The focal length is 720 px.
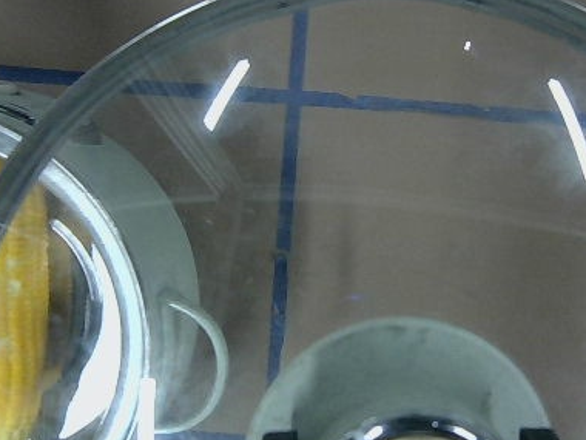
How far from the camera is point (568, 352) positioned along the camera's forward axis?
0.482 meters

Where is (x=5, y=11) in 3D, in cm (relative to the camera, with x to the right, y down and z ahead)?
(-18.6, -13.5, 48.1)

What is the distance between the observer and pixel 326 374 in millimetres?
148

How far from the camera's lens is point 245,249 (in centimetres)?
48.6

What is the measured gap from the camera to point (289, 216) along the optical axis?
48.3 centimetres

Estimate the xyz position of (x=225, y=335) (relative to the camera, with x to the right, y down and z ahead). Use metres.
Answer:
(-0.045, 0.078, 0.491)

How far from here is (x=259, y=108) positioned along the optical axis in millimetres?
477

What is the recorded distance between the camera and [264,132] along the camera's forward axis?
47.8cm

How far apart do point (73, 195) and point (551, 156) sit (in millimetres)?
304

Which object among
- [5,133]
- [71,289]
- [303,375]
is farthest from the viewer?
[71,289]

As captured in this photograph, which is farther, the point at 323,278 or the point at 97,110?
the point at 323,278

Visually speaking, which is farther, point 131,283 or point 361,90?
point 361,90

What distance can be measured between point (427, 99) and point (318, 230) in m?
0.114

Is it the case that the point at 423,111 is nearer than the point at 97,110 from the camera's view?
No

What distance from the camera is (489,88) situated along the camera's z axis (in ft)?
1.535

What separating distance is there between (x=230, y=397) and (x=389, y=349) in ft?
1.200

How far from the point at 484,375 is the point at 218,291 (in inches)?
13.94

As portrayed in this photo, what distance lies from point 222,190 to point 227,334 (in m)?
0.097

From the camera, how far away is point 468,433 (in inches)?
5.01

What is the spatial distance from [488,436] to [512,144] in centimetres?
37.1

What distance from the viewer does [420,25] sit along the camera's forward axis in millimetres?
466

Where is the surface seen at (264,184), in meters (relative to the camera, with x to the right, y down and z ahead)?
(-0.019, -0.024, 0.482)

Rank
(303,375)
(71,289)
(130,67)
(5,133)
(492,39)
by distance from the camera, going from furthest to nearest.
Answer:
1. (492,39)
2. (71,289)
3. (5,133)
4. (130,67)
5. (303,375)
